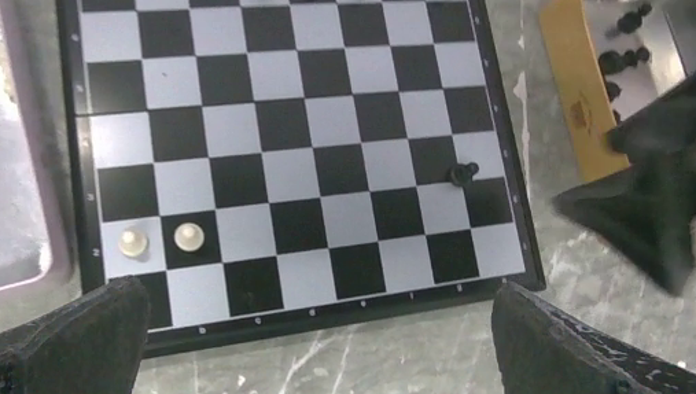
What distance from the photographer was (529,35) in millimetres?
448

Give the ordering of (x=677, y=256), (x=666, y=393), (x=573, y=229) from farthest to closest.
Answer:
(x=573, y=229), (x=677, y=256), (x=666, y=393)

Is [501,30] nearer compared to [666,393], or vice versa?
[666,393]

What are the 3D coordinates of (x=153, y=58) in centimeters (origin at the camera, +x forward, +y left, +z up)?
(35.9, 11.8, 8.3)

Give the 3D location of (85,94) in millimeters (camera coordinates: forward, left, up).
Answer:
(345, 153, 60)

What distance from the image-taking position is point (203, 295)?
1.099 feet

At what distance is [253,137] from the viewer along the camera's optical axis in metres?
0.36

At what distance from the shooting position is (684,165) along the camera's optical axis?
0.694 feet

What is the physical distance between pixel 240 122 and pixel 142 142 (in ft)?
0.19

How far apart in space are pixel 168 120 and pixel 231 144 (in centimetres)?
4.0

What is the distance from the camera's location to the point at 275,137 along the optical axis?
0.36 meters

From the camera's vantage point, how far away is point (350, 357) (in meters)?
0.36

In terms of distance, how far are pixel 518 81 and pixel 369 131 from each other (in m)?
0.13

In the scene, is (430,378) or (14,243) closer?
(14,243)

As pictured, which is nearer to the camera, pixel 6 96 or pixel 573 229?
pixel 6 96

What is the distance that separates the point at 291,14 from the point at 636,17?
270mm

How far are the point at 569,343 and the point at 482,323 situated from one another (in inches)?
11.82

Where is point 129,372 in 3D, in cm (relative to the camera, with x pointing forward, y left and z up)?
(13.6, 5.1, -4.1)

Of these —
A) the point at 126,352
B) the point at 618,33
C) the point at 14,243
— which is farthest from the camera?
the point at 618,33

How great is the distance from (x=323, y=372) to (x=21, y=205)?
7.95 inches

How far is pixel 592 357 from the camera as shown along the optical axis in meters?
0.09

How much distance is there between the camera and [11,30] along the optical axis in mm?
334

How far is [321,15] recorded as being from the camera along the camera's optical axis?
1.283 ft
